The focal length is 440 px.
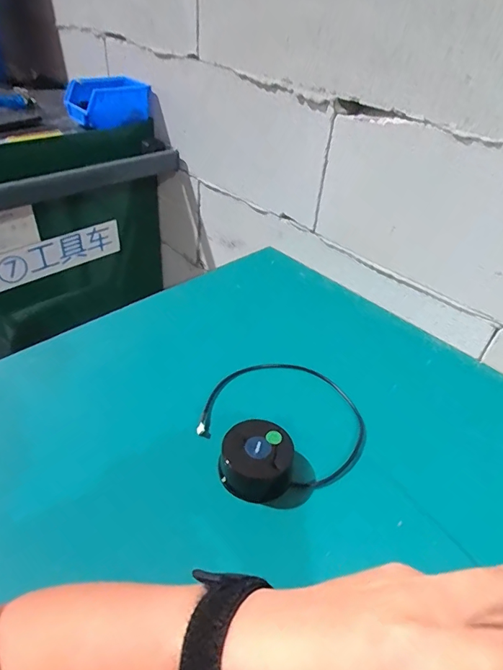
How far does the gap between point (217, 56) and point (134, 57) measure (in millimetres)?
281

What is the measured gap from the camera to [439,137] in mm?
518

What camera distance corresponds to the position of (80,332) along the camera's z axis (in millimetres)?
583

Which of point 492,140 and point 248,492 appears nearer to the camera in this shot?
point 248,492

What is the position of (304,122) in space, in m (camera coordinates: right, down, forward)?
(0.075, -0.302, 0.631)

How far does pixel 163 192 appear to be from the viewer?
36.65 inches

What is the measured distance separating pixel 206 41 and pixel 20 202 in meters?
0.394

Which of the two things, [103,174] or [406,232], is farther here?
[103,174]

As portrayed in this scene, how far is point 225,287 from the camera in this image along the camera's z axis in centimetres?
69.2

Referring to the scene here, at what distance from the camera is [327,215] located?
0.679m

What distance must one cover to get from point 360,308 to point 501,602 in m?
0.542

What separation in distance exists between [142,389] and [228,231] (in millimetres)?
357

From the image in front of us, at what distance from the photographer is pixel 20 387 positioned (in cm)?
58.4

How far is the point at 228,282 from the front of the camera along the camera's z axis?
692 mm

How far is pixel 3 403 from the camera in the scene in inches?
23.22

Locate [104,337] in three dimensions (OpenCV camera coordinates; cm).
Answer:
(-20.4, 0.3, 61.3)

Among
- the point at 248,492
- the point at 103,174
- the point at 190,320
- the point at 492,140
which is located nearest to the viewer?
the point at 248,492

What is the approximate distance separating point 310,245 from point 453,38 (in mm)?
328

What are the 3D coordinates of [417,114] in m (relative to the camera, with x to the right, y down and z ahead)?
(0.198, -0.263, 0.527)

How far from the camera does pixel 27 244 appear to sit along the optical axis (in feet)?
2.624

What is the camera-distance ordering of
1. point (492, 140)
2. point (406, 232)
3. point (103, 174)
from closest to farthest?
point (492, 140) → point (406, 232) → point (103, 174)

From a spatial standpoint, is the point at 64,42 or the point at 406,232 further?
the point at 64,42
